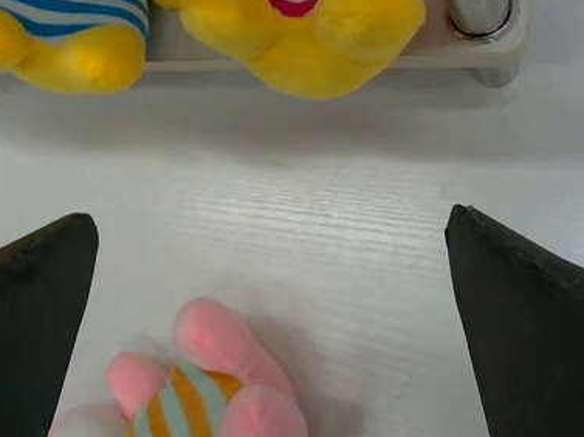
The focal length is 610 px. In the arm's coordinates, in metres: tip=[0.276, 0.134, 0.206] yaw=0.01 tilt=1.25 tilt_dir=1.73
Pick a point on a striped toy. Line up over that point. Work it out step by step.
Striped toy: at (203, 428)
Spot straight below the gripper: (431, 296)
Offset right in the picture: about -0.091 m
Offset up in the picture: about -0.058 m
Picture right, in the arm's axes = (cos(yaw), sin(yaw)) = (cos(0.01), sin(0.01)) = (1.000, 0.010)
Picture up, in the arm's axes = (-sin(yaw), cos(yaw)) = (-0.010, 1.000)
Move = offset right * picture right + offset up * picture up = -0.091 * (1.000, 0.010) + (-0.058) * (-0.010, 1.000) = (-0.090, -0.059) m
New position = tip + move = (0.276, 0.134) + (-0.090, -0.059) = (0.186, 0.075) m
Length of the move = sqrt((-0.090)^2 + (-0.059)^2) = 0.108 m
Lined up before moving (within 0.02 m)? 0.108 >= 0.02, so no
